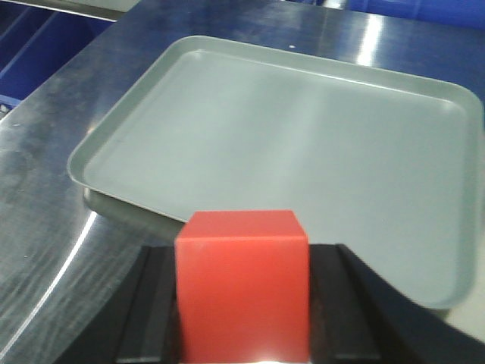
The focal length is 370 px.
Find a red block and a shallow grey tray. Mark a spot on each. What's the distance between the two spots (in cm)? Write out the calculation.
Red block: at (242, 288), depth ≈ 9.2 cm
Shallow grey tray: at (318, 136), depth ≈ 35.2 cm
Gap in the image plane ≈ 9.3 cm
Depth gap = 35.2 − 9.2 = 26.0 cm
Total distance = √(gap in the image plane² + depth gap²) = √(9.3² + 26.0²) = 27.6 cm
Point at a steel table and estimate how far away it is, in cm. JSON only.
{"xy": [45, 174], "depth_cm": 34.3}
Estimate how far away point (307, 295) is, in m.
0.094
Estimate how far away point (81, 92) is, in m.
0.413
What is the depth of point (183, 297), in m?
0.092
